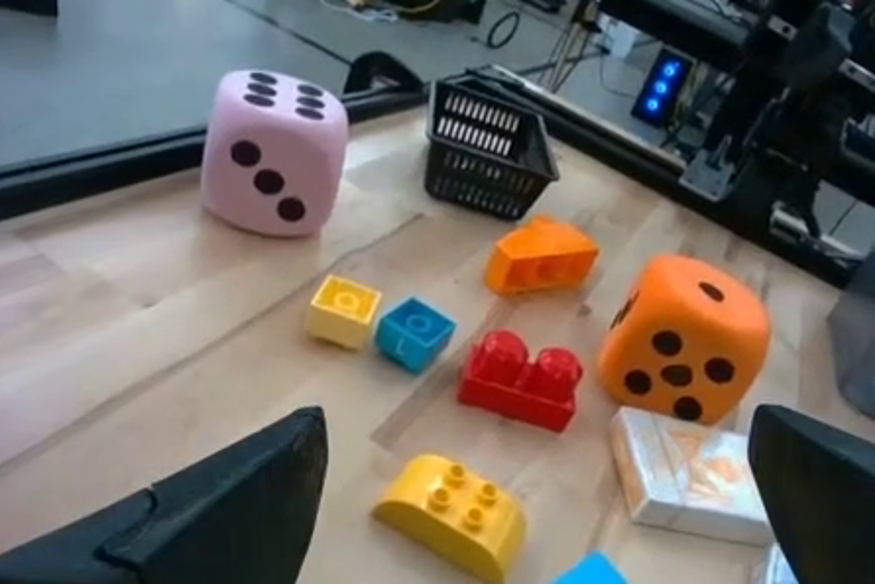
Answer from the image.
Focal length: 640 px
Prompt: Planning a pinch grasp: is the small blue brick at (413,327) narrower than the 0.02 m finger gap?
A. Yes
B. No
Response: B

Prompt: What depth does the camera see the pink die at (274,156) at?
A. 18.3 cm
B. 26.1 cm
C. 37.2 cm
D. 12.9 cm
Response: C

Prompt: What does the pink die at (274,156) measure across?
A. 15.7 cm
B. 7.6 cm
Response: B

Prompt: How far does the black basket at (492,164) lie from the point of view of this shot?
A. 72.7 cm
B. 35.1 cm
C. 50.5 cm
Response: C

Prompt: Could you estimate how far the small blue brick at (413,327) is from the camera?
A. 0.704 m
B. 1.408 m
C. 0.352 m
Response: C

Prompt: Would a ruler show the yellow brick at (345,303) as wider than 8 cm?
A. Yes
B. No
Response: B

